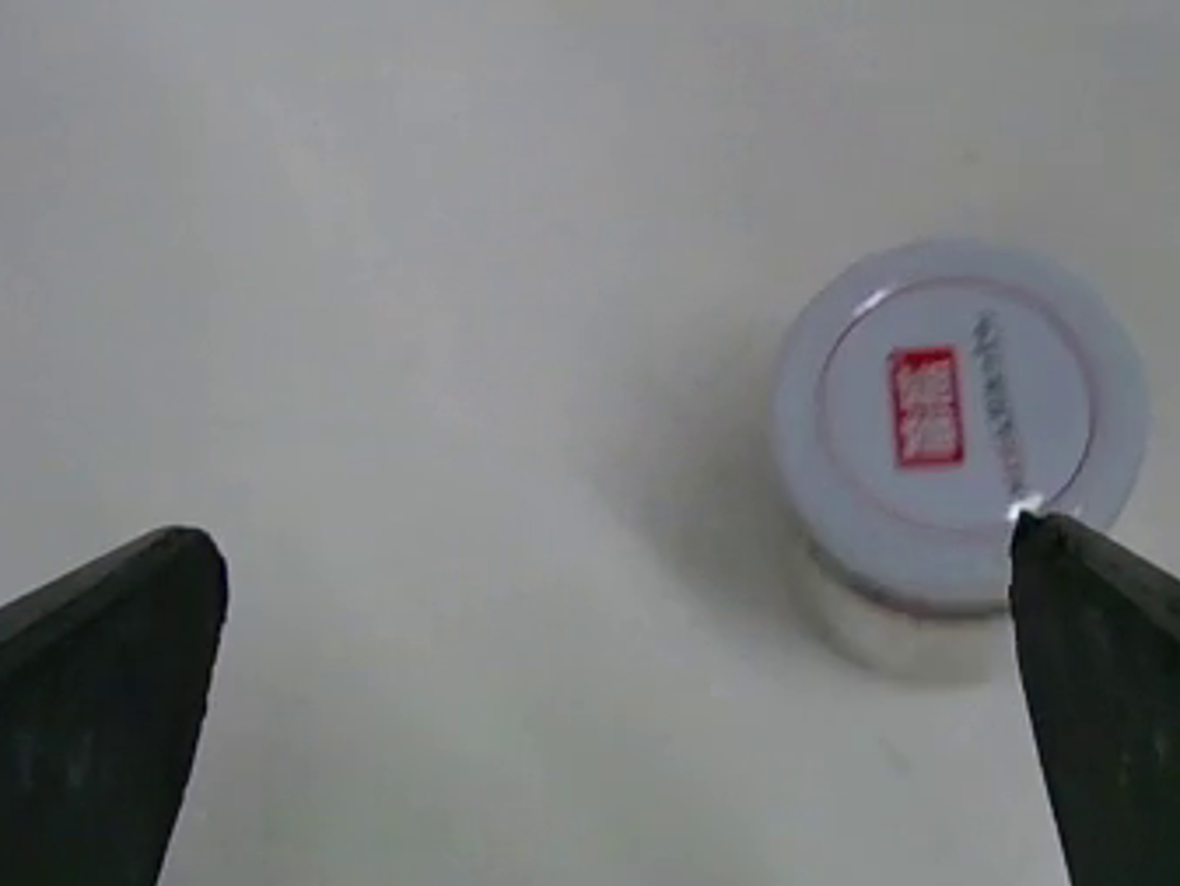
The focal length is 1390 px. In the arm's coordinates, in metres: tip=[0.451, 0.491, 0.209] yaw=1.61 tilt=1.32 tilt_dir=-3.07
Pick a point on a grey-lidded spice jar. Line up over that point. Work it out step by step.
Grey-lidded spice jar: at (961, 414)
Spot straight below the gripper: (736, 790)
Error right in the image ≈ 0.046 m
Error up in the image ≈ 0.042 m
Image right, in the arm's axes = (cos(yaw), sin(yaw)) = (cos(1.61), sin(1.61)) = (-0.039, 0.999)
Image up, in the arm's axes = (-sin(yaw), cos(yaw)) = (-0.999, -0.039)
Move = error right * image right + error up * image up = 0.046 * (-0.039, 0.999) + 0.042 * (-0.999, -0.039) = (-0.044, 0.044) m
Target = tip + move = (0.451, 0.491) + (-0.044, 0.044) = (0.407, 0.535) m
Distance to move = sqrt((-0.044)^2 + 0.044^2) = 0.062 m
Lined up to begin with (within 0.02 m)? 0.062 >= 0.02, so no
